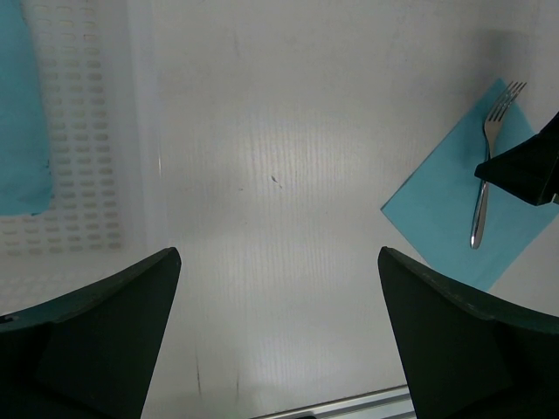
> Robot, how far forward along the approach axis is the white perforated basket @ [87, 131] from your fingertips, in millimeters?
149 millimeters
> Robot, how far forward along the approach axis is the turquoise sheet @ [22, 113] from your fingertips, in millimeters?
126 millimeters
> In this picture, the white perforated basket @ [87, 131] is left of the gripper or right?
left
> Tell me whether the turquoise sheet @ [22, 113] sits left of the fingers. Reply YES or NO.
YES
